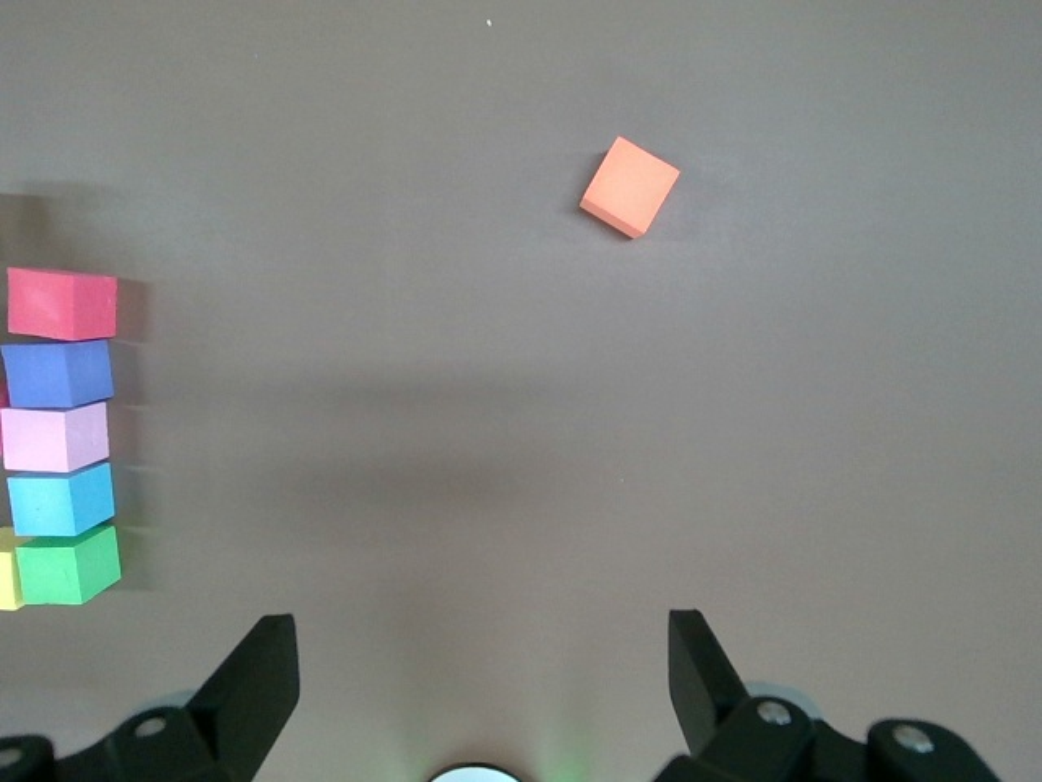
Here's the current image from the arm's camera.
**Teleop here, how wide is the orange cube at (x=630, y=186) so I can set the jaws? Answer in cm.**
About 6.4 centimeters.

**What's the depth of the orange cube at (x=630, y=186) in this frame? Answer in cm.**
About 53.7 centimeters.

